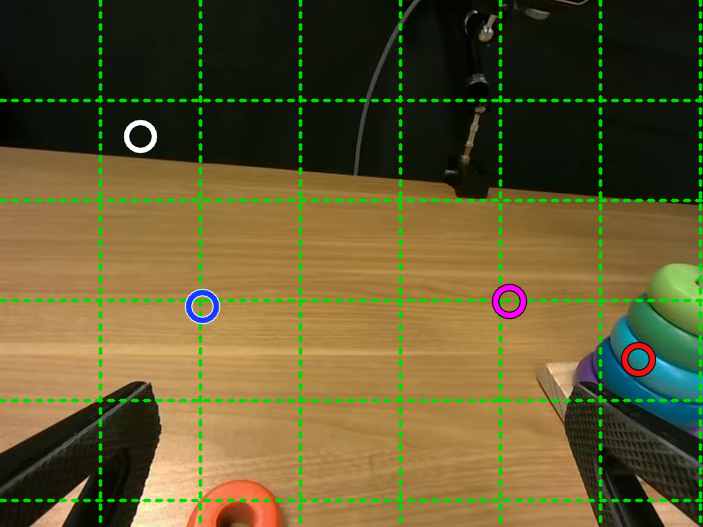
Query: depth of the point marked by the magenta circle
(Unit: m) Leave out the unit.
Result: 0.405
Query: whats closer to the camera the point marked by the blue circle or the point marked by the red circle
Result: point marked by the red circle
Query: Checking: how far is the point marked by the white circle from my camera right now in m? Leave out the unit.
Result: 0.620
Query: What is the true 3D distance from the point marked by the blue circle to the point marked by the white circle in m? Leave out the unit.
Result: 0.402
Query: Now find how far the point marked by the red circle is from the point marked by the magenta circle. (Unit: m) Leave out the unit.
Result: 0.164
